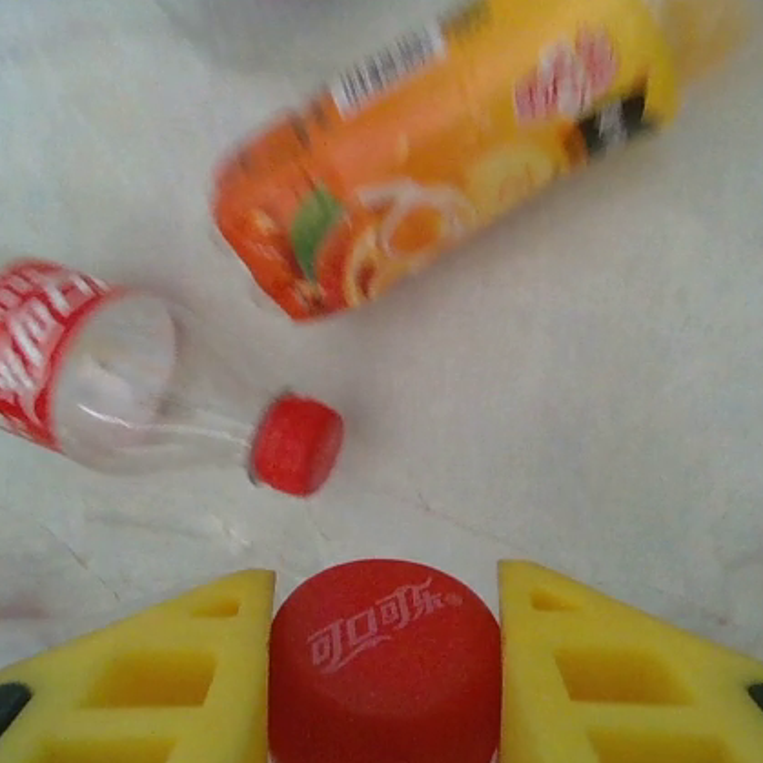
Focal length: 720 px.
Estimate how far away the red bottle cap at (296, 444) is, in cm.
21.2
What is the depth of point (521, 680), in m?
0.064
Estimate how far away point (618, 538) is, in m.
0.225
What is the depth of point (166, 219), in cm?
28.0
